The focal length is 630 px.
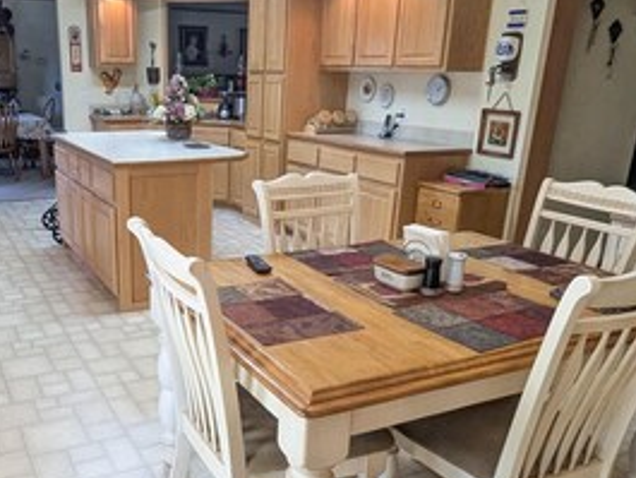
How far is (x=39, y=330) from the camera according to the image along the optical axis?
3.27 metres

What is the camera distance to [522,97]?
14.4 ft

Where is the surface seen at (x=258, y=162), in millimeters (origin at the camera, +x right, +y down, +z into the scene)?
(-632, -736, 6220)

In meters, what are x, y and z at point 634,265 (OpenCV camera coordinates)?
(1.12, 0.11, 2.53)

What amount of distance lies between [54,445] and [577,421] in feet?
5.85

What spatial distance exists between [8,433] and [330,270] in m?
1.44

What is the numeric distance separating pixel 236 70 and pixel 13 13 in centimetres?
398

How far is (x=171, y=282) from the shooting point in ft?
4.70

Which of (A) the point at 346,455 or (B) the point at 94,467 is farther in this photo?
(B) the point at 94,467

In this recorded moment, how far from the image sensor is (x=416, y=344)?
1.57 meters

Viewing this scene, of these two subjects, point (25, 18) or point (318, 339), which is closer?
point (318, 339)

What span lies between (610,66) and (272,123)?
2.71m

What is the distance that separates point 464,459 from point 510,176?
10.2ft

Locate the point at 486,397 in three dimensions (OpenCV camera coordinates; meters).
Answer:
(0.39, 0.39, 1.57)

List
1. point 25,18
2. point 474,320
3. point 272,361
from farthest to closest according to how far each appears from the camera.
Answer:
point 25,18, point 474,320, point 272,361

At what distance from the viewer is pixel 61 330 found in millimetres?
3294

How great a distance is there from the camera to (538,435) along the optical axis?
156cm

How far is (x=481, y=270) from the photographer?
2214mm

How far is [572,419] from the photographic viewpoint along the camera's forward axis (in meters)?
1.61

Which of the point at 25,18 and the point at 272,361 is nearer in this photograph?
the point at 272,361

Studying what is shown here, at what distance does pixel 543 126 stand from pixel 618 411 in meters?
2.95

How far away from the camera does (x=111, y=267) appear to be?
365 cm

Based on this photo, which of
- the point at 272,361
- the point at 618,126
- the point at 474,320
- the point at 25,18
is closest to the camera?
the point at 272,361
